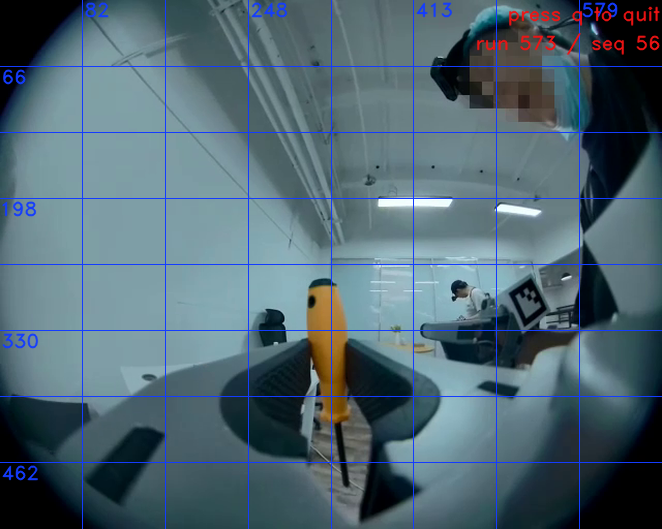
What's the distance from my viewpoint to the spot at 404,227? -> The spot at 404,227 lies at roughly 334 centimetres from the camera.
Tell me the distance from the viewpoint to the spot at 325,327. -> As far as I can tell, the spot at 325,327 is 10 centimetres from the camera.
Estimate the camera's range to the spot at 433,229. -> Measured from the camera, the spot at 433,229 is 315 centimetres away.
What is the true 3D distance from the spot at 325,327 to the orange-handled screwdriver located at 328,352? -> The estimated distance from the orange-handled screwdriver located at 328,352 to the spot at 325,327 is 2 centimetres.
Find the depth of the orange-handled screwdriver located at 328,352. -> Looking through the camera, the orange-handled screwdriver located at 328,352 is about 10 centimetres away.
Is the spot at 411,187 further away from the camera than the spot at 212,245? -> yes
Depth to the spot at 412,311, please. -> The camera depth at the spot at 412,311 is 275 centimetres.
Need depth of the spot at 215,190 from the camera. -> The spot at 215,190 lies at roughly 99 centimetres from the camera.
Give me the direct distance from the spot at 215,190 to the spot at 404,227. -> The 3D distance between the spot at 215,190 and the spot at 404,227 comes to 354 centimetres.
